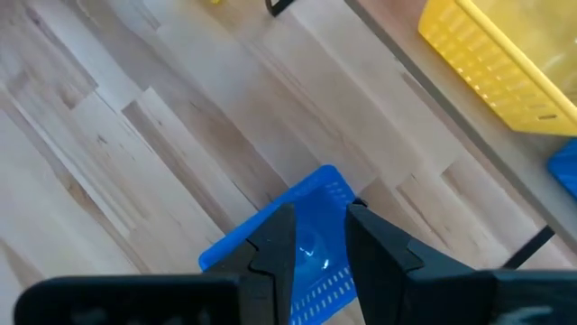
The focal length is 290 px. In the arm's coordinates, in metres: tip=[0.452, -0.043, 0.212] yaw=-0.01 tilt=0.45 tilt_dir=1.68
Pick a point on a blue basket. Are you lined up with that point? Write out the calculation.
Blue basket: at (321, 195)
Where the gripper would land: (312, 199)
Gap right in the image ≈ 0.009 m
Gap up in the image ≈ 0.004 m
Image right, in the arm's axes = (cos(yaw), sin(yaw)) = (cos(-0.01), sin(-0.01)) = (1.000, -0.010)
Image up, in the arm's axes = (-sin(yaw), cos(yaw)) = (0.010, 1.000)
Move = gap right * image right + gap up * image up = 0.009 * (1.000, -0.010) + 0.004 * (0.010, 1.000) = (0.009, 0.004) m
Target = tip + move = (0.452, -0.043) + (0.009, 0.004) = (0.461, -0.039) m
Length of the move = sqrt(0.009^2 + 0.004^2) = 0.010 m
Lined up (within 0.02 m)? 0.010 < 0.02, so yes
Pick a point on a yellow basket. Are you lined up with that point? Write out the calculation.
Yellow basket: at (475, 36)
Where the gripper would land: (312, 199)
Gap right in the image ≈ 0.076 m
Gap up in the image ≈ 0.083 m
Image right, in the arm's axes = (cos(yaw), sin(yaw)) = (cos(-0.01), sin(-0.01)) = (1.000, -0.010)
Image up, in the arm's axes = (-sin(yaw), cos(yaw)) = (0.010, 1.000)
Move = gap right * image right + gap up * image up = 0.076 * (1.000, -0.010) + 0.083 * (0.010, 1.000) = (0.077, 0.082) m
Target = tip + move = (0.452, -0.043) + (0.077, 0.082) = (0.529, 0.039) m
Length of the move = sqrt(0.077^2 + 0.082^2) = 0.112 m
Lined up (within 0.02 m)? 0.112 >= 0.02, so no
